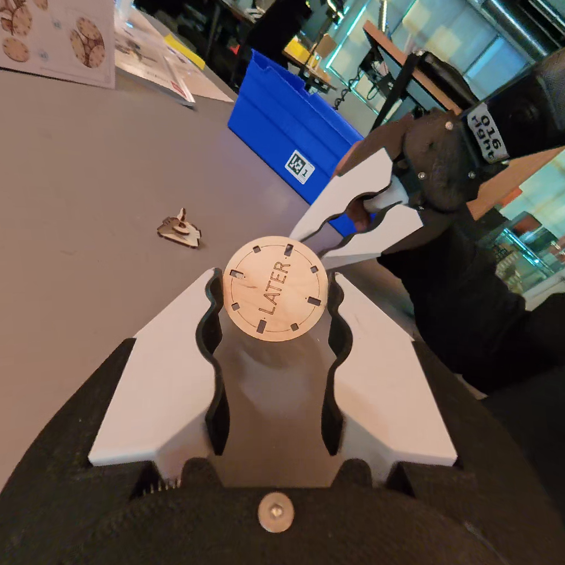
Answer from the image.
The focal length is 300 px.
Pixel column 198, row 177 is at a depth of 33cm.
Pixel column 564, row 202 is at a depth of 478cm.
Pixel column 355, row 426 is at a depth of 7cm.
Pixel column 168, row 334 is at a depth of 9cm.
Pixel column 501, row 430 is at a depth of 7cm.
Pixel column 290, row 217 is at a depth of 41cm.
